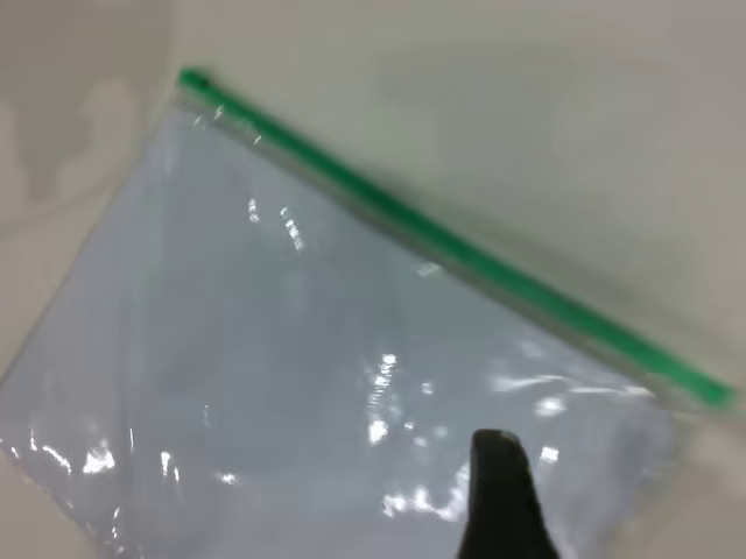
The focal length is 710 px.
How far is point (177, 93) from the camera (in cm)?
39.6
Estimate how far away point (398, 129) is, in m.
0.344
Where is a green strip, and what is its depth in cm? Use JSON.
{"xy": [584, 320], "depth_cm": 30.8}
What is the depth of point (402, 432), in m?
0.330
